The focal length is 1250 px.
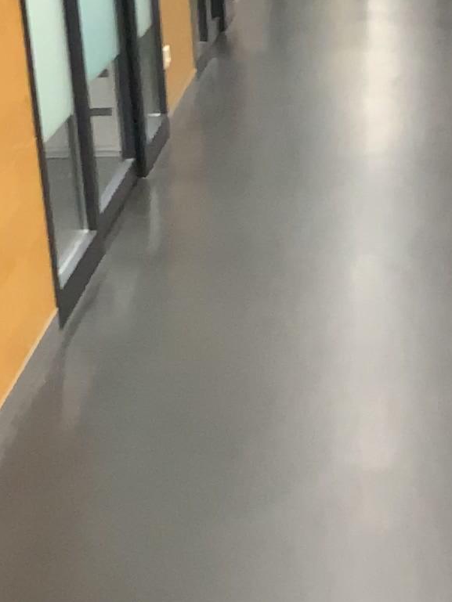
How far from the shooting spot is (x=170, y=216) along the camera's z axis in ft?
14.8

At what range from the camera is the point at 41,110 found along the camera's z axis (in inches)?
141

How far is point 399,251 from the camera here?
4.01 meters

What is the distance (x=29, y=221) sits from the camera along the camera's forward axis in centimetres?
316

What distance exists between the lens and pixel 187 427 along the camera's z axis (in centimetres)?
300

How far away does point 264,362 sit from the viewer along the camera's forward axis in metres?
3.31

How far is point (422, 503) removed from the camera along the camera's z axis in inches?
103

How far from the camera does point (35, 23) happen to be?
11.8ft
